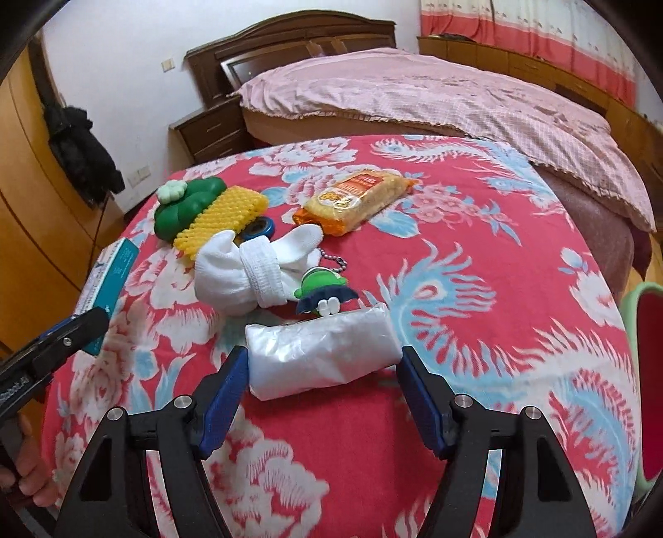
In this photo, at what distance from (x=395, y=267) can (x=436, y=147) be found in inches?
8.04

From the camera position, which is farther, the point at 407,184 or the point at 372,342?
the point at 407,184

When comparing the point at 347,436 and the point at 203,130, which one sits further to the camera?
the point at 203,130

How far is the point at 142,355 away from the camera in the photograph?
6.13 inches

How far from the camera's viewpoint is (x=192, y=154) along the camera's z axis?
1.251 m

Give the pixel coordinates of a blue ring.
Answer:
(259,228)

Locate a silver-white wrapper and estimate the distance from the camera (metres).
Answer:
(319,360), 0.103 metres

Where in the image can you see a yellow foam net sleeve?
(224, 224)

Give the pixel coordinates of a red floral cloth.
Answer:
(477, 331)

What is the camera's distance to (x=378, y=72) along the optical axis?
40.73 inches

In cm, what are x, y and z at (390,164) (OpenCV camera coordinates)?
(6.8, -12.6, 24.5)

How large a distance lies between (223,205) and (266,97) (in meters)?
1.274

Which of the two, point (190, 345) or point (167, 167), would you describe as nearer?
point (190, 345)

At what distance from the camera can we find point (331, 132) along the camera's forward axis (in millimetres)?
823

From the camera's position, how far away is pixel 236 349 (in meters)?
0.107

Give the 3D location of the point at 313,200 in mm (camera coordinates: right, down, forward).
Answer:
(-10, -63, 188)

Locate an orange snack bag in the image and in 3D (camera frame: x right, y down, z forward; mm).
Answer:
[361,199], at (26, -62, 180)

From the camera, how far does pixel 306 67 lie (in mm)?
1191

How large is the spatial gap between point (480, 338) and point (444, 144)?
0.843ft

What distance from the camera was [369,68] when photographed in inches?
44.01

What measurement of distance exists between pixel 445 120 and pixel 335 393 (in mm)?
698

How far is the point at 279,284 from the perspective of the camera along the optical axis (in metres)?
0.134
